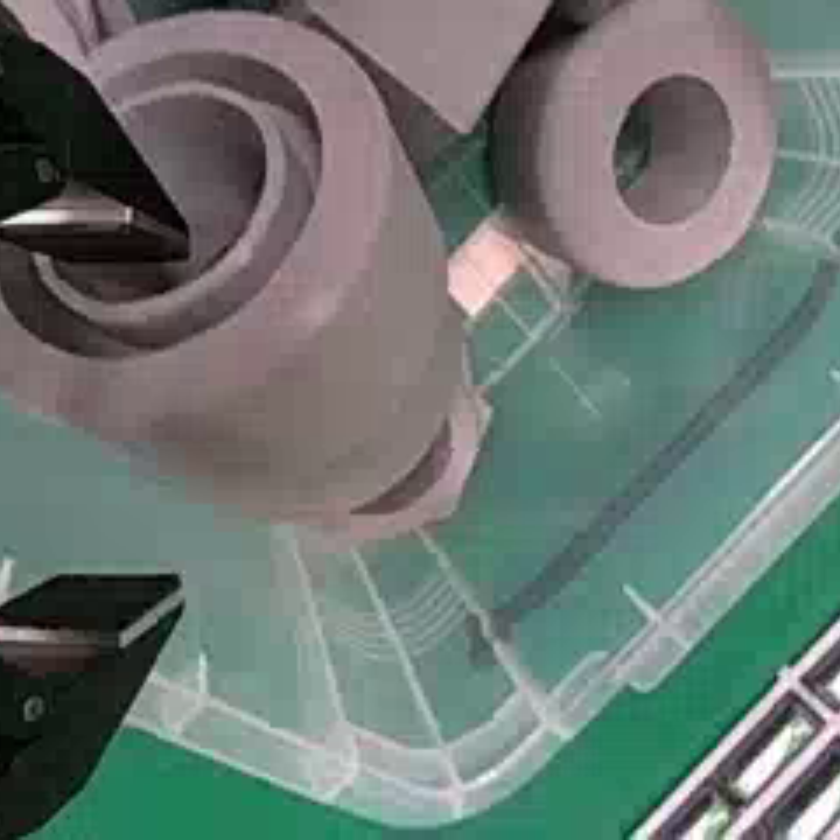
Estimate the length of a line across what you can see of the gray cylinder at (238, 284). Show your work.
True span ≈ 9.4 cm
Edge pixels: (126, 446), (374, 90)
Span in the image = √((374 − 126)² + (446 − 90)²) = 434 px
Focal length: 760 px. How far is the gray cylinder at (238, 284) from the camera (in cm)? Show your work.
Distance from the camera = focal length × true span ÷ span in the image = 760 × 9.4 ÷ 434 = 16.5 cm
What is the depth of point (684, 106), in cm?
27.4
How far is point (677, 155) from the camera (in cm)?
28.8
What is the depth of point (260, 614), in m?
0.215
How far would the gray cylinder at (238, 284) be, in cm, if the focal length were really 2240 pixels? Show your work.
Distance from the camera = focal length × true span ÷ span in the image = 2240 × 9.4 ÷ 434 = 48.5 cm
